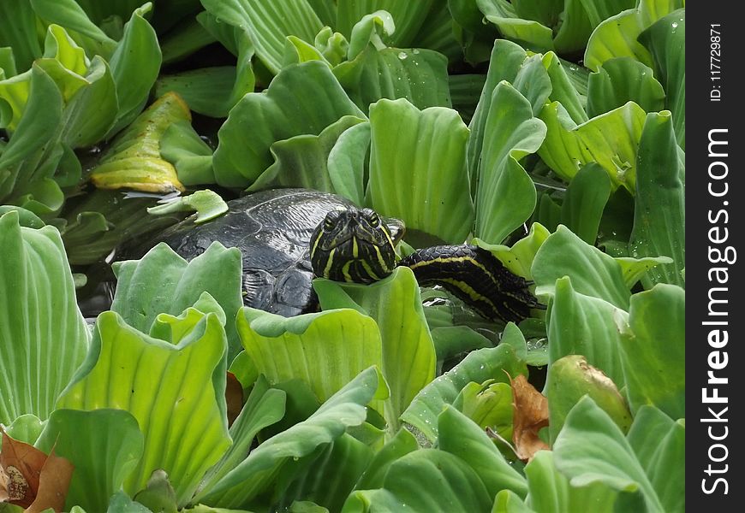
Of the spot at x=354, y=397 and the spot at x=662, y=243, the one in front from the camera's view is the spot at x=354, y=397.
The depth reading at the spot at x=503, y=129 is 48 inches.
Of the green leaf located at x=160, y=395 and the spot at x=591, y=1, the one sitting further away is the spot at x=591, y=1.
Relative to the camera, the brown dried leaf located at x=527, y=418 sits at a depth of 39 inches.
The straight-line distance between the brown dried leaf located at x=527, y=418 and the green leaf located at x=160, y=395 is 9 inches.
